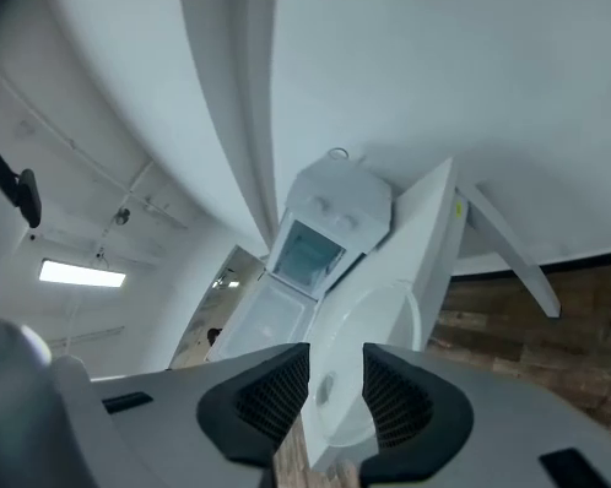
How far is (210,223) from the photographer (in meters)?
3.41

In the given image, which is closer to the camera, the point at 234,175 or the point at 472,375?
the point at 472,375

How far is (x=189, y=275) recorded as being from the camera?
10.319 ft

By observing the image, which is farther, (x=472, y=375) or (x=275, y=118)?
(x=275, y=118)

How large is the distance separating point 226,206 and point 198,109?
1318 millimetres

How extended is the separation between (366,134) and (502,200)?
46.9 cm

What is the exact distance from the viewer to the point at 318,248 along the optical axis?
87.6cm

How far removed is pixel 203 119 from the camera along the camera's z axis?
630 millimetres

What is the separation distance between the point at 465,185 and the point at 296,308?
0.63 m

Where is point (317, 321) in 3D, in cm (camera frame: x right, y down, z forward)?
(3.5, 27.0, 61.0)

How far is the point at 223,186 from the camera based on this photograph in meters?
1.28

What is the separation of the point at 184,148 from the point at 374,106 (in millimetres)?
1146

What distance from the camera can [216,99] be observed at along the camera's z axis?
56.1 centimetres

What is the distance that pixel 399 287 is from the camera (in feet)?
0.80

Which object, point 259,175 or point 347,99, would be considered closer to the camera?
point 347,99

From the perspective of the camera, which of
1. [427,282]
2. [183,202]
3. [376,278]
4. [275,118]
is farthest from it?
[183,202]

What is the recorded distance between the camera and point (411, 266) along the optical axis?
246mm

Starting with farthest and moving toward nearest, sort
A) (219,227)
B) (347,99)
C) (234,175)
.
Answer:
(219,227)
(234,175)
(347,99)

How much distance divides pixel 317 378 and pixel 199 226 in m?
3.71

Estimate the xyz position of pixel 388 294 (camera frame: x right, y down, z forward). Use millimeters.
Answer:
(128, 80, 263)

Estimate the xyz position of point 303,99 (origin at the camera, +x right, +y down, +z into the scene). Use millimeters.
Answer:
(-21, -466, 525)

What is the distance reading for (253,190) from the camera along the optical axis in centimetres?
133.0

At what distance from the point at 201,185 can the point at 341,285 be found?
1659 millimetres
